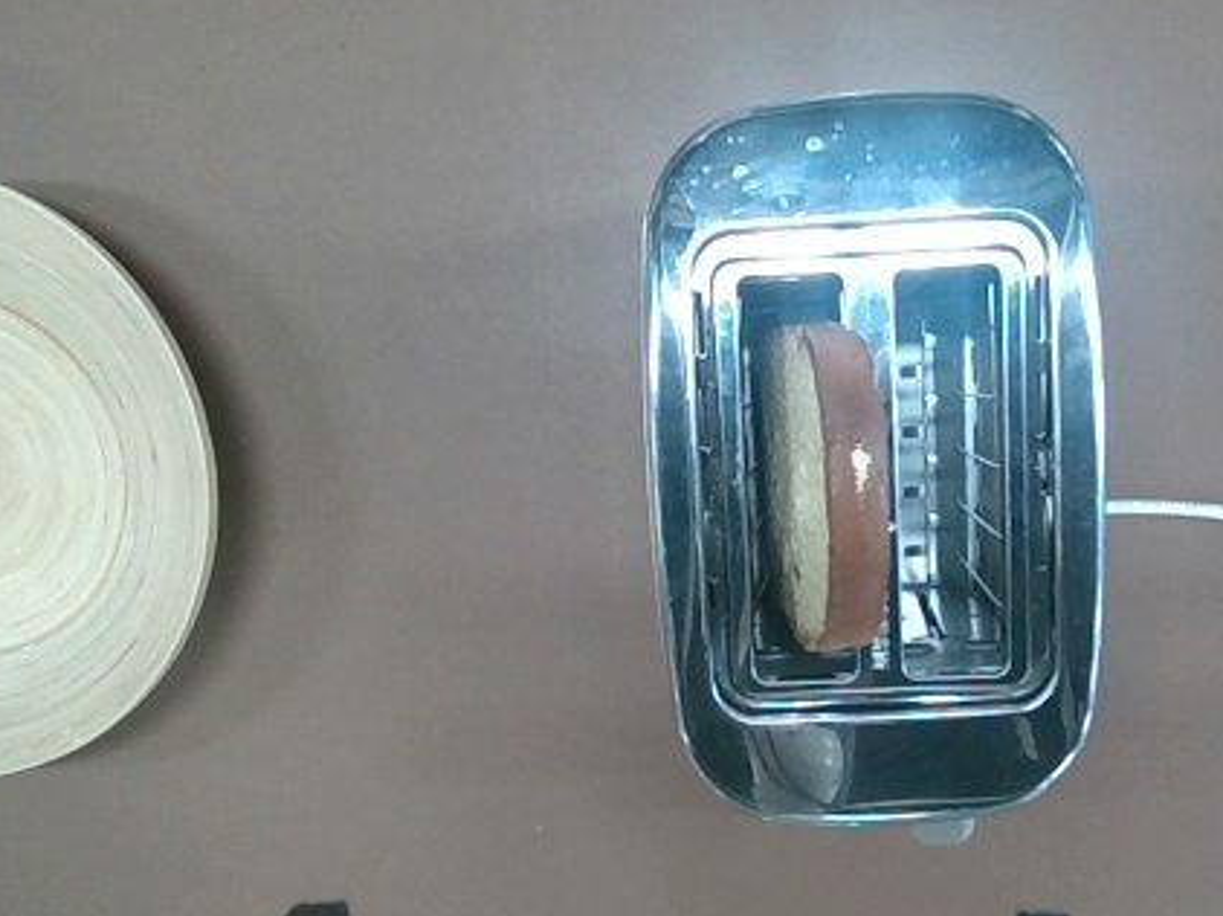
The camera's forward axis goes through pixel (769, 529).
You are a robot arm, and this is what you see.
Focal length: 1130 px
> Please provide the camera-relative position of the bread as an (x, y, z) triple in meters, using the convention x forward, y left, z up.
(0.333, -0.014, 0.044)
> In meters, what is the displacement from the camera's optical center to the toaster? Use the axes x forward, y left, z up.
(0.368, -0.049, 0.101)
